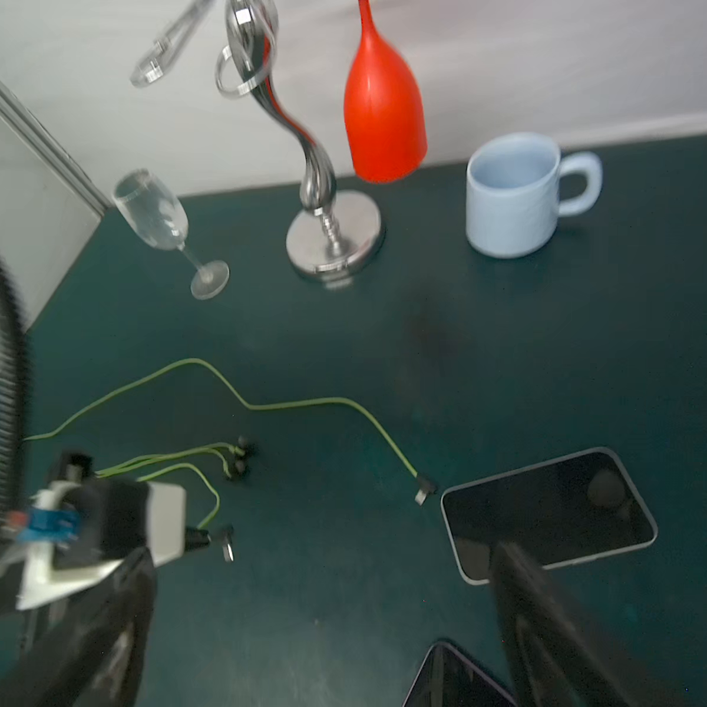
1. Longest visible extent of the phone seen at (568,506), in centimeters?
14.7
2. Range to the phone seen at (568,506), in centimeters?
32.0
